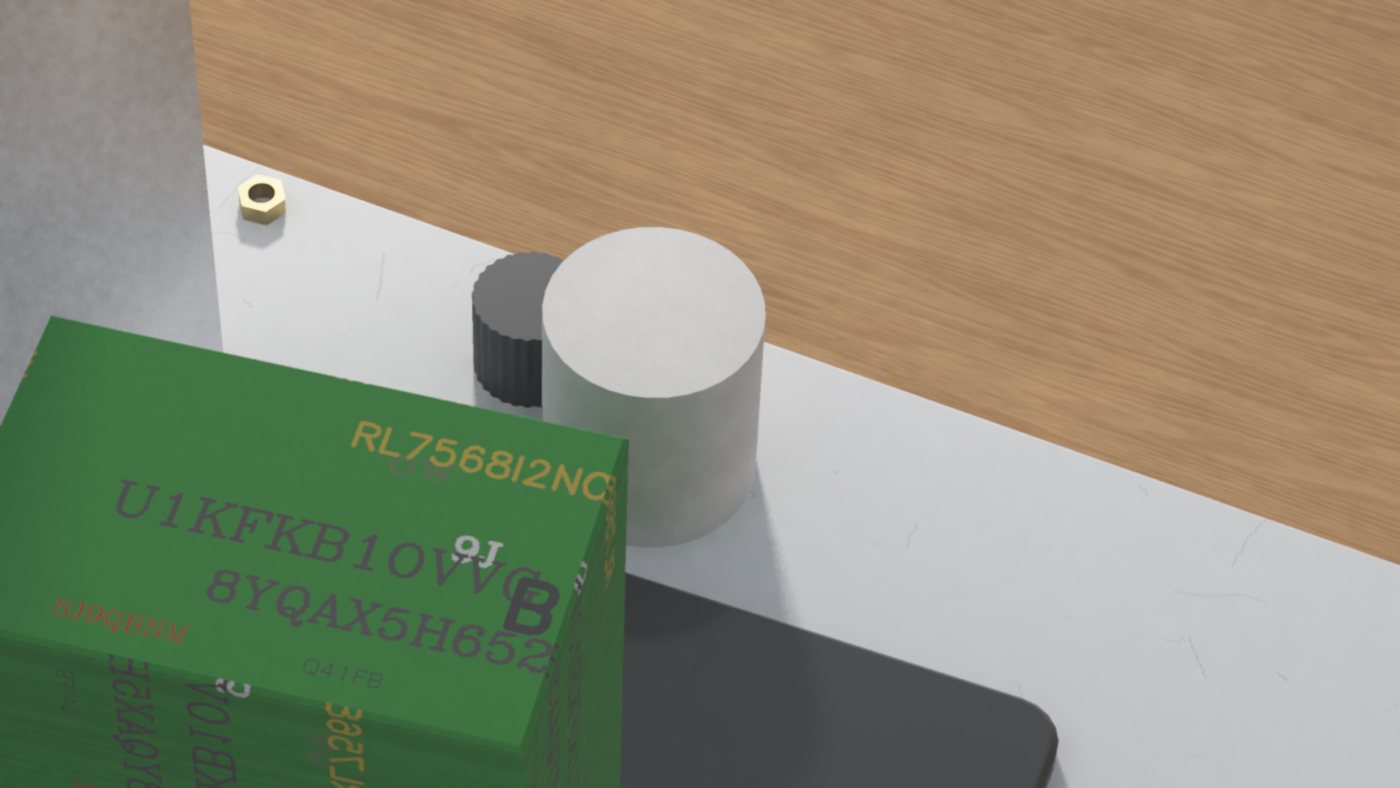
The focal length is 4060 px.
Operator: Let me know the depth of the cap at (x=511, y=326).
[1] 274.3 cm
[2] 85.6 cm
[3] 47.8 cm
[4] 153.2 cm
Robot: [2] 85.6 cm
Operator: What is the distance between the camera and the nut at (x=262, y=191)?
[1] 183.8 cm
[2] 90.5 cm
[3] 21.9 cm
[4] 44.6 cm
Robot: [2] 90.5 cm
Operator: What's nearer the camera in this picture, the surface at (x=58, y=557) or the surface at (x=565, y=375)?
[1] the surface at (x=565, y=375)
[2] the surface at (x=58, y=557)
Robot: [2] the surface at (x=58, y=557)
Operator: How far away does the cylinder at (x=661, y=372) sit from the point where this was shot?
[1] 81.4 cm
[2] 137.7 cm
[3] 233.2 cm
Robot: [1] 81.4 cm
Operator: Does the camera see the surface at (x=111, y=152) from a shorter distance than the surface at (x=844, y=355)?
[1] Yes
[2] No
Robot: [1] Yes
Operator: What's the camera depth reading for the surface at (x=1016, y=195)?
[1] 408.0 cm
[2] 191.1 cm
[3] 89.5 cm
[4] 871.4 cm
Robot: [2] 191.1 cm
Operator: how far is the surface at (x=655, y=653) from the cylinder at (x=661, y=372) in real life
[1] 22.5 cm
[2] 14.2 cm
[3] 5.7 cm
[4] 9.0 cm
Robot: [3] 5.7 cm
